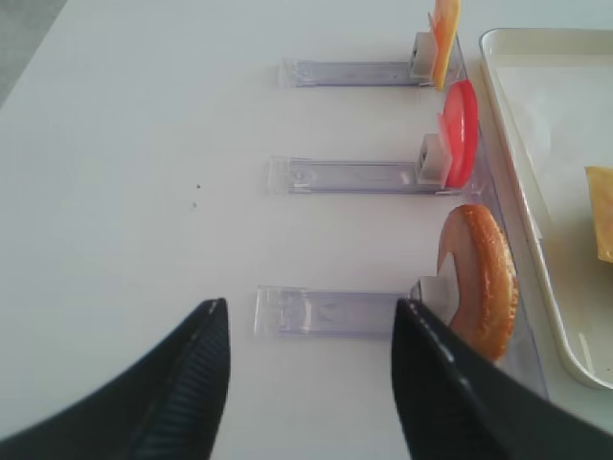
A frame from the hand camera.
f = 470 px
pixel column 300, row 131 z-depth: 17 inches
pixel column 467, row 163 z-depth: 13 inches
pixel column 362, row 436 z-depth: 11 inches
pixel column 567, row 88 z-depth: 18 inches
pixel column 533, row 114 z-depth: 17 inches
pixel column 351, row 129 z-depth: 17 inches
